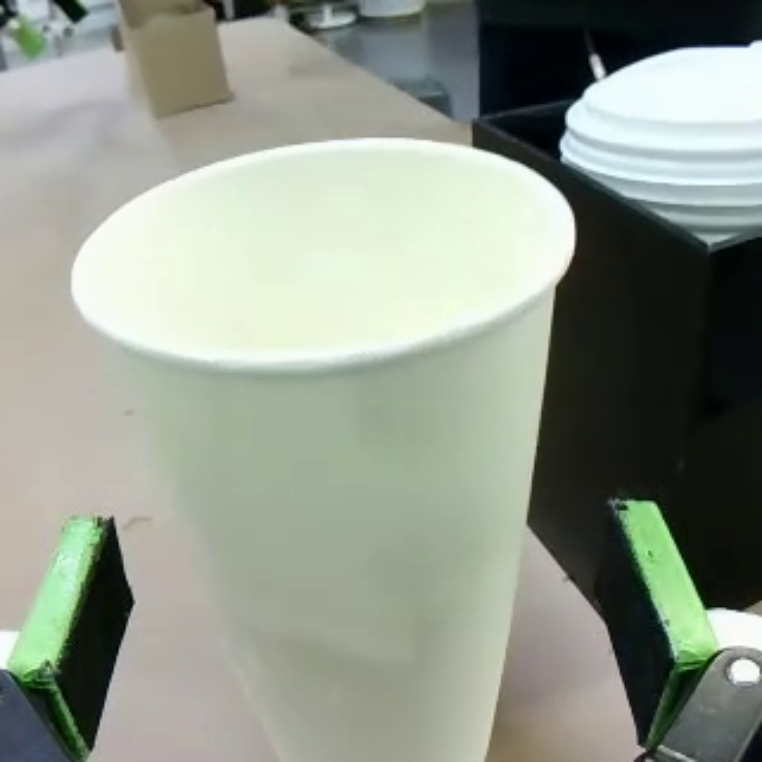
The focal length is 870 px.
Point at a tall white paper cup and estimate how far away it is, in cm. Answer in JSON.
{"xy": [324, 312], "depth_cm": 19.0}
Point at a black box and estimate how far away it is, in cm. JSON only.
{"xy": [737, 378], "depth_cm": 19.5}
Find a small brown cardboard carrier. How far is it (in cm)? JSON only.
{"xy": [172, 43], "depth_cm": 79.3}
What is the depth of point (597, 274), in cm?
21.8
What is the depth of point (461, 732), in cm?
18.5
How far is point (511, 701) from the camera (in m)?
0.24
